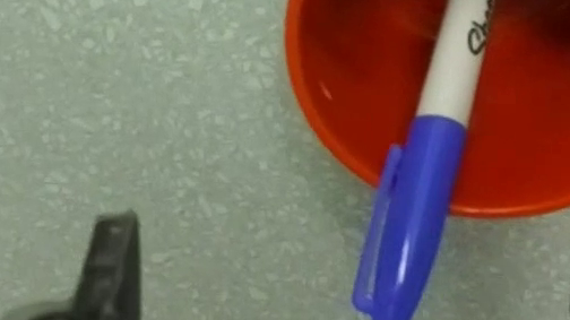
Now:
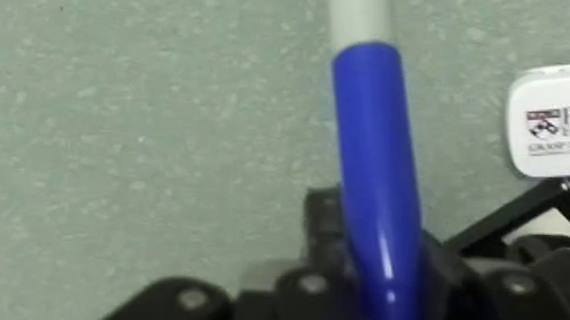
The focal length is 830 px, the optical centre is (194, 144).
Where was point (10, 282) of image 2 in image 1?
out of view
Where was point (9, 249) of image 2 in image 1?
out of view
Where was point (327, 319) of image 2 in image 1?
on the gripper
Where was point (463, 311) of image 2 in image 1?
on the gripper
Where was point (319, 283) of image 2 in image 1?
on the gripper
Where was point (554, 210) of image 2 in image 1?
out of view
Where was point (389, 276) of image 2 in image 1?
on the gripper
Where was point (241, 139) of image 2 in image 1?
out of view
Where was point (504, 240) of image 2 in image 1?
out of view
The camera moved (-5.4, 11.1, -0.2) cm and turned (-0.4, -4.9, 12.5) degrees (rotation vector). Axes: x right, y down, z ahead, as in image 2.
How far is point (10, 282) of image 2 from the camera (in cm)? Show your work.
In image 1: out of view, so can't triangulate
Estimated depth ≈ 48.3 cm
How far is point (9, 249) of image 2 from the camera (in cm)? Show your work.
In image 1: out of view, so can't triangulate
Estimated depth ≈ 46.8 cm
